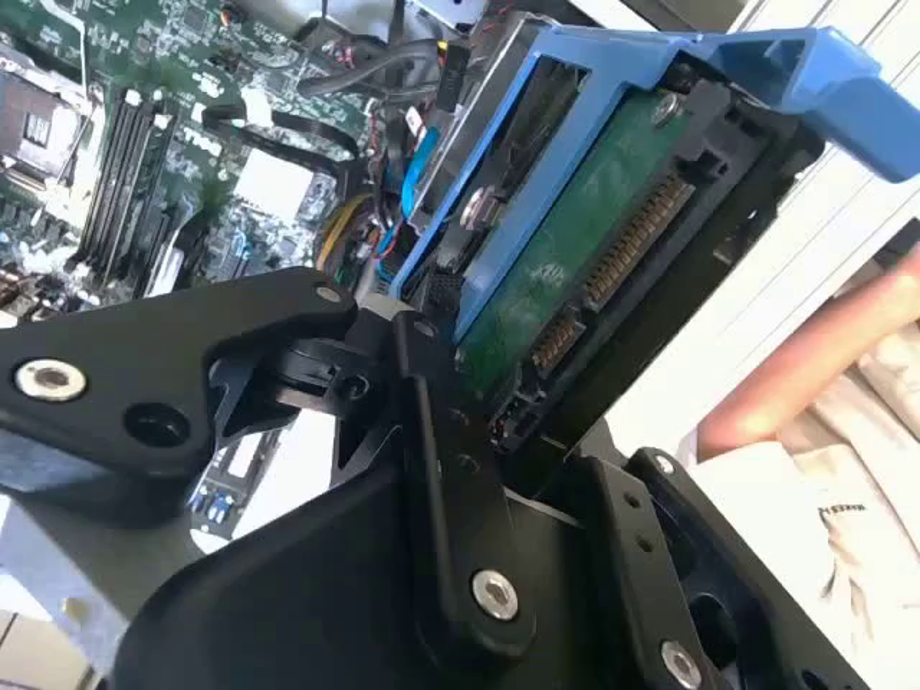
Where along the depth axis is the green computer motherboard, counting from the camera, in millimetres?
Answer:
369
